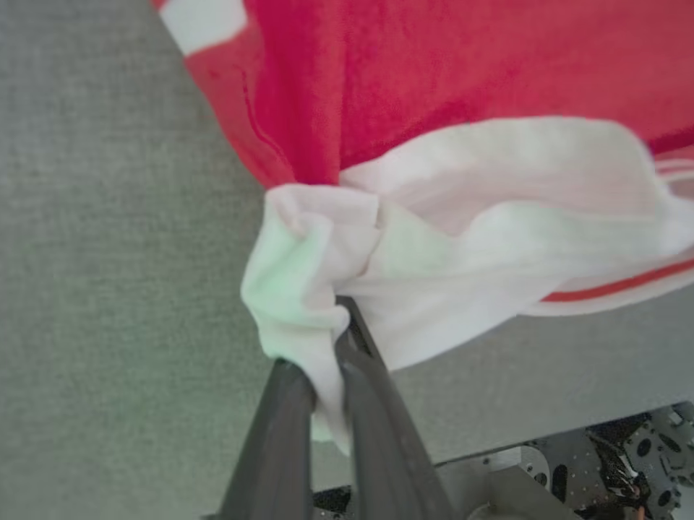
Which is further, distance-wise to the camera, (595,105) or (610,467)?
(610,467)

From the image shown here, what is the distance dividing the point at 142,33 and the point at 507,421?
19.3 centimetres

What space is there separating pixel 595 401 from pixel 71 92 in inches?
9.13

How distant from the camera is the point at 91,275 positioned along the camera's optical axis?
93 mm

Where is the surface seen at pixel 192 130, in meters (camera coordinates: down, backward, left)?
(-0.033, -0.087, 0.039)

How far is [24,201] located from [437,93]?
0.112 meters

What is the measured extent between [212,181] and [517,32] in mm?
92

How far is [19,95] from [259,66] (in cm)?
6.0

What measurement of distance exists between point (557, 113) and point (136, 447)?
16.9 centimetres

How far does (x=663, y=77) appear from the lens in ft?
0.366

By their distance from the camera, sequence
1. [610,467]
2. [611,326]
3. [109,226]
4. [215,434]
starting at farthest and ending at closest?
1. [610,467]
2. [611,326]
3. [215,434]
4. [109,226]

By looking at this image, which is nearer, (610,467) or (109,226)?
(109,226)

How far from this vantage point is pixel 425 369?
140 mm

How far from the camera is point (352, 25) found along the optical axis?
0.084m

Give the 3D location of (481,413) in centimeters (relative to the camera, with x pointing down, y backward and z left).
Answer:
(6.6, -15.6, -5.7)

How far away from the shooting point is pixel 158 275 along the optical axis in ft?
0.315

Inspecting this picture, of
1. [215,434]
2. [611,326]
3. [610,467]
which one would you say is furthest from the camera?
[610,467]

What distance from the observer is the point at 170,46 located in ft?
0.269

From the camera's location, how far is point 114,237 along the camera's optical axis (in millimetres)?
91

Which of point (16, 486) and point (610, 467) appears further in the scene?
point (610, 467)

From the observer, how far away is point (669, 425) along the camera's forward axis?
1.610 ft

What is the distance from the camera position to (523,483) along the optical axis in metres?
0.416

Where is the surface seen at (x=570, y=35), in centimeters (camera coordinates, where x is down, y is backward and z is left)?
(-6.4, -10.0, -6.4)
